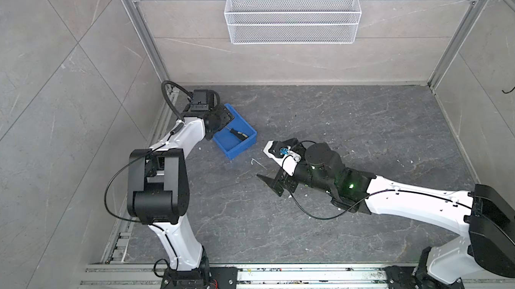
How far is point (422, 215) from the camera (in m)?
0.50
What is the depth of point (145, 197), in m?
0.50
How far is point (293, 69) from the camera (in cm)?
120.8
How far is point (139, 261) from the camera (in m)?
0.79
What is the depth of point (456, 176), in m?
0.96
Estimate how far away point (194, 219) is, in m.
0.87
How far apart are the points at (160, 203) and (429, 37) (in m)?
1.08
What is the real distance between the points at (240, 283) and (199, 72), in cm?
82.9
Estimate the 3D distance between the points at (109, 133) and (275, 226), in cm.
59.0
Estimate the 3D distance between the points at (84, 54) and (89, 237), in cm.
51.2
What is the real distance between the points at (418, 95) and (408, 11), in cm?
37.6
